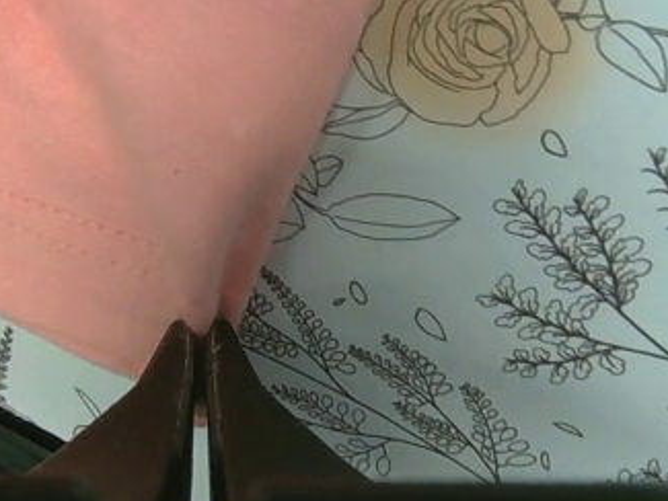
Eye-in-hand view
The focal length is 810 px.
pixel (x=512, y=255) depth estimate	13 centimetres
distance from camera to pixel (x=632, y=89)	12 centimetres
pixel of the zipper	Can't see any zipper
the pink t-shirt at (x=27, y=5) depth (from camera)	13 centimetres
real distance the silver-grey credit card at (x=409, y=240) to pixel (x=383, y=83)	Not visible
